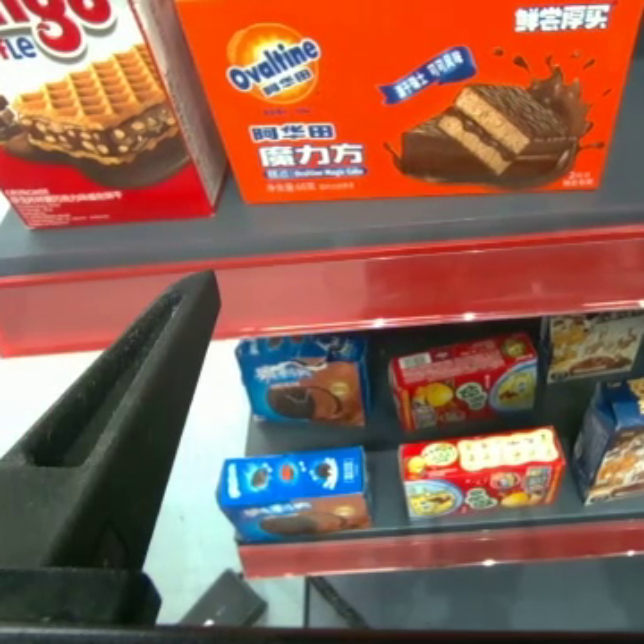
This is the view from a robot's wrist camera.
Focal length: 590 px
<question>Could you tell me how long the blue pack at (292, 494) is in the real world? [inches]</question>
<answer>around 4.8 inches</answer>
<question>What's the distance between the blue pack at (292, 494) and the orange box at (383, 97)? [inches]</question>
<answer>~13.4 inches</answer>
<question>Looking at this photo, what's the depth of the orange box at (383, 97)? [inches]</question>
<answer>Roughly 8.6 inches from the viewpoint.</answer>
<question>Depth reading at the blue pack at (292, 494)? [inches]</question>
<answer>It's about 18.3 inches away.</answer>
